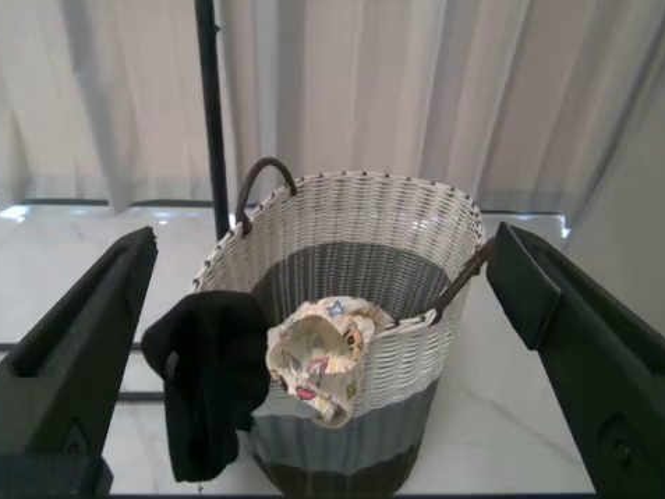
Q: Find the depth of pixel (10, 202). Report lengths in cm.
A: 144.9 centimetres.
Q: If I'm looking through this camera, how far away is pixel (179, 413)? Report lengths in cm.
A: 44.6 centimetres.
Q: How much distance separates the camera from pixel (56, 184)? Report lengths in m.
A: 1.492 metres.
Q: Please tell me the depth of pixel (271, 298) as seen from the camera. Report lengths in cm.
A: 78.1 centimetres.
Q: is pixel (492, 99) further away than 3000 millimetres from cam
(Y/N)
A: N.
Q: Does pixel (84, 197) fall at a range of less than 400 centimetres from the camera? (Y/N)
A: Y.
